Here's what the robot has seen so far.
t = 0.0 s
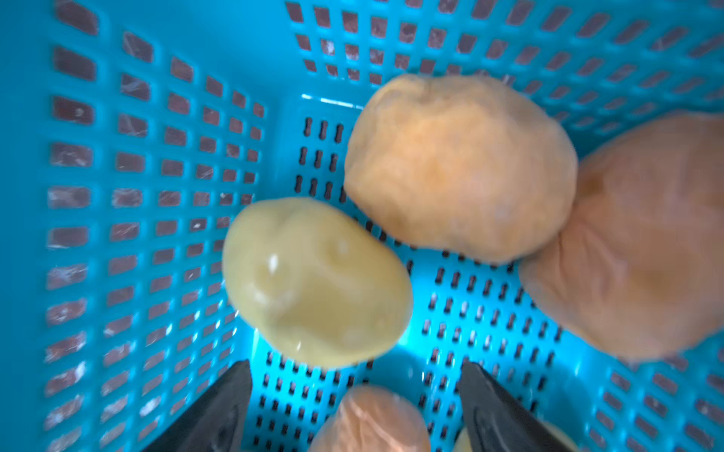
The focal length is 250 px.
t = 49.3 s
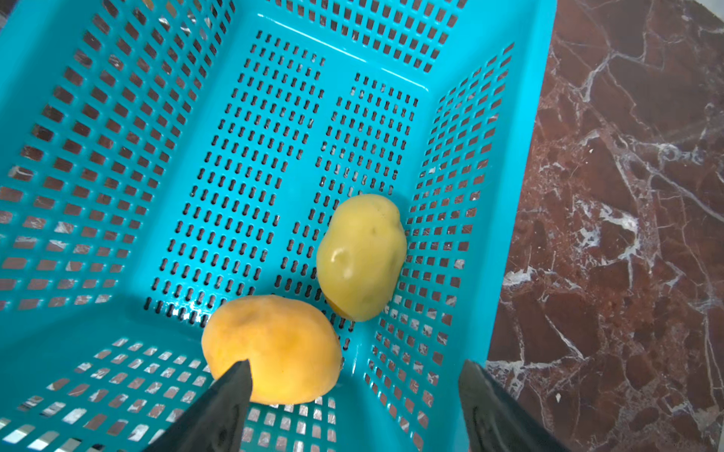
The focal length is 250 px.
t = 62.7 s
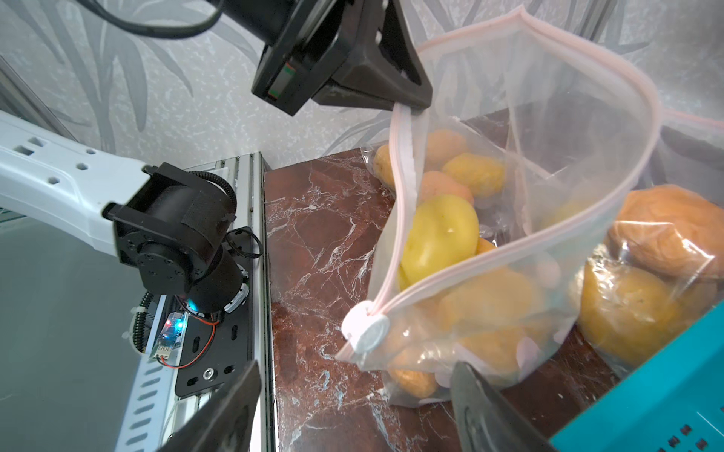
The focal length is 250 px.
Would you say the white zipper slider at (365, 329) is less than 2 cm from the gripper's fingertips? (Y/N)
N
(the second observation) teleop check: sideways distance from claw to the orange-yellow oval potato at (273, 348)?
Close to 4.8 cm to the left.
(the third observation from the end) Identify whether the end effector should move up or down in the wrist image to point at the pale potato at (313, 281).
Up, toward the pale potato at (313, 281).
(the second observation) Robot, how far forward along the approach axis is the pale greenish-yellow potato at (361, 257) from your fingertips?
8.8 cm ahead.
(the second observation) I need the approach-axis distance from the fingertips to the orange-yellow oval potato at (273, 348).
4.0 cm more.
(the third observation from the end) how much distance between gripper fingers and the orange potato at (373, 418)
Close to 5.4 cm.
